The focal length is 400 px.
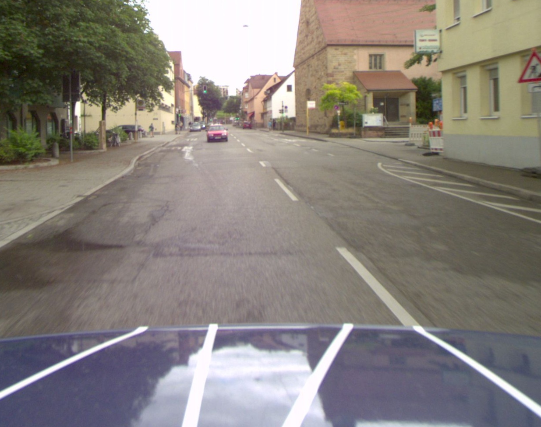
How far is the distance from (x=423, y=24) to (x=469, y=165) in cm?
3495

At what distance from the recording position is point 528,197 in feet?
29.2

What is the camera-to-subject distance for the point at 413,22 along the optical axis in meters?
41.5

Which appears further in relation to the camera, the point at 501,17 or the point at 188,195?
the point at 501,17

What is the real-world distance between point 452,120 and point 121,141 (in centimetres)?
2022

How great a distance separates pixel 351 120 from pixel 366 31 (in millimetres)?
11911

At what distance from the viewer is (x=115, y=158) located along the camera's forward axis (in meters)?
18.4

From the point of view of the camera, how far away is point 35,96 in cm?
1287

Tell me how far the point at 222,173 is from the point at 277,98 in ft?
210

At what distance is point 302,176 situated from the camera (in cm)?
1254

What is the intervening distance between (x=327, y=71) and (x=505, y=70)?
29546 millimetres

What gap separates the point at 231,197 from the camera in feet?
29.5

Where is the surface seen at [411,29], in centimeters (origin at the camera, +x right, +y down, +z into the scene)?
(1456, -1918, 4095)

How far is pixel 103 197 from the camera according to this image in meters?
9.28

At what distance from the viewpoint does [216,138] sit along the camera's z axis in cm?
3114

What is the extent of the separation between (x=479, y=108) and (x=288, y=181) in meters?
6.40

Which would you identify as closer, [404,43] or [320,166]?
[320,166]

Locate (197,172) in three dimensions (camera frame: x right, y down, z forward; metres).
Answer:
(-2.56, -1.40, 13.49)

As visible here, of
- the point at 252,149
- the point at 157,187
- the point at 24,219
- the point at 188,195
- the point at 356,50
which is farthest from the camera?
the point at 356,50

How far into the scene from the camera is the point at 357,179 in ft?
38.9

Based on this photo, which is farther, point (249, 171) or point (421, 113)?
point (421, 113)

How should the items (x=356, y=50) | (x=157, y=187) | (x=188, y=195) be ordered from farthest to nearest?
(x=356, y=50) > (x=157, y=187) > (x=188, y=195)

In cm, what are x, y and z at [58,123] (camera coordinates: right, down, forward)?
(-1765, -721, 3021)
